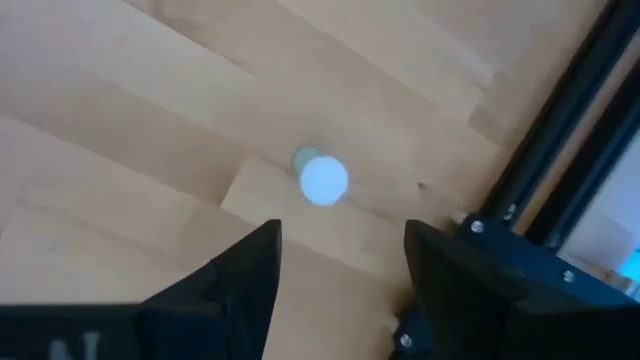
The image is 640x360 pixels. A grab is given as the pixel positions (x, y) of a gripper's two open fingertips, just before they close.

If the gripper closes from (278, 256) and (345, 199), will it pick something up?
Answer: No

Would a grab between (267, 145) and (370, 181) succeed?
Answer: Yes

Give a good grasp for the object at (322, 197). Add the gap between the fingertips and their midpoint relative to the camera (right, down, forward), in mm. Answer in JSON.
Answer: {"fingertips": [[286, 191], [346, 149]], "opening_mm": 49, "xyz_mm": [-3, -4, 215]}

